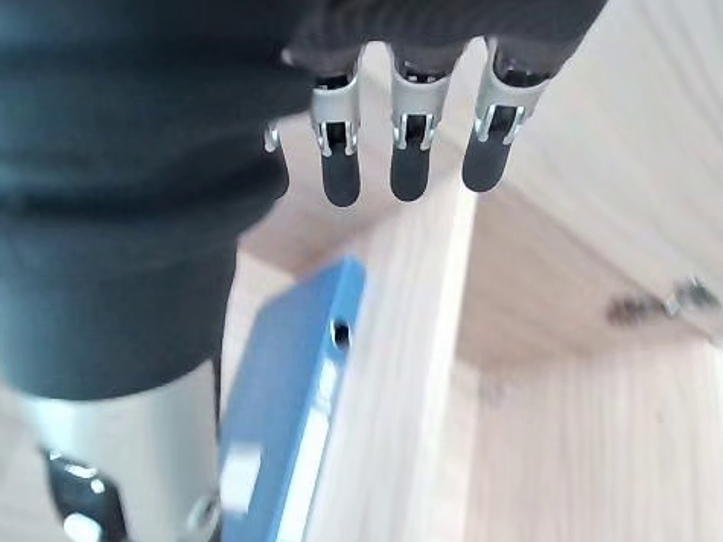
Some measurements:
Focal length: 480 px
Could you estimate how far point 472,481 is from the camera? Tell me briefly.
Maybe 22.8 inches.
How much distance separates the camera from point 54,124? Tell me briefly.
That's 1.7 inches.
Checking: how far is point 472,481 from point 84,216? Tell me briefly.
I'd say 24.1 inches.
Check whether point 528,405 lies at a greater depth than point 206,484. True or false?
true
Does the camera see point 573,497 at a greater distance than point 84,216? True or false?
true
